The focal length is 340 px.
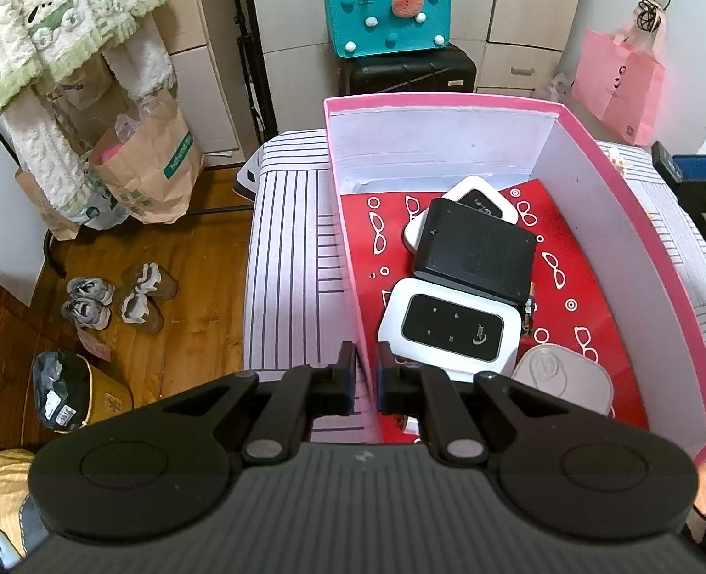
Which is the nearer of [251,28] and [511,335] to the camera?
[511,335]

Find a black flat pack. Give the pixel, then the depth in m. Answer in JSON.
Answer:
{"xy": [477, 252], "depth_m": 0.231}

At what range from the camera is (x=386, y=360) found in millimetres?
118

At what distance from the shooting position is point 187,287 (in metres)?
1.022

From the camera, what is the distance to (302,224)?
28.5 cm

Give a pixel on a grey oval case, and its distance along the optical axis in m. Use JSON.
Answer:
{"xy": [565, 376], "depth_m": 0.182}

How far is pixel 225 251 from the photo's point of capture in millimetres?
1073

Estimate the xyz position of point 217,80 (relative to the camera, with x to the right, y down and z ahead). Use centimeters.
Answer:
(-45.6, -67.5, 92.3)

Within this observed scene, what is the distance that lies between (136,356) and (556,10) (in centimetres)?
179.3

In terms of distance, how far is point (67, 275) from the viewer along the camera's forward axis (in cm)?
105.0

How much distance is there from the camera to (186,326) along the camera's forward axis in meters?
0.959

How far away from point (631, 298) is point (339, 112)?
0.253 meters

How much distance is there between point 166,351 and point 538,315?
3.292 feet

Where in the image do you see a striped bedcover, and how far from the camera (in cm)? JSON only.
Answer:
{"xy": [288, 243], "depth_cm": 27.6}

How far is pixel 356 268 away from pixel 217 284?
34.38 inches

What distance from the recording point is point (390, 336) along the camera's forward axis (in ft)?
0.740

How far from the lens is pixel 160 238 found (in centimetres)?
111.7

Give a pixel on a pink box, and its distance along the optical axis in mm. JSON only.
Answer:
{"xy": [619, 186], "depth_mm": 184}

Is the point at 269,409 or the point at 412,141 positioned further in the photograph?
the point at 412,141

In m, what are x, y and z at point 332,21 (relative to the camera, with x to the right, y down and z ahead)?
(-0.051, -0.592, 0.600)

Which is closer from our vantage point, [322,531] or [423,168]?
[322,531]

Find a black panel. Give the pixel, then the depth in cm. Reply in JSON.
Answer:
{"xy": [449, 331], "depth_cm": 22.3}
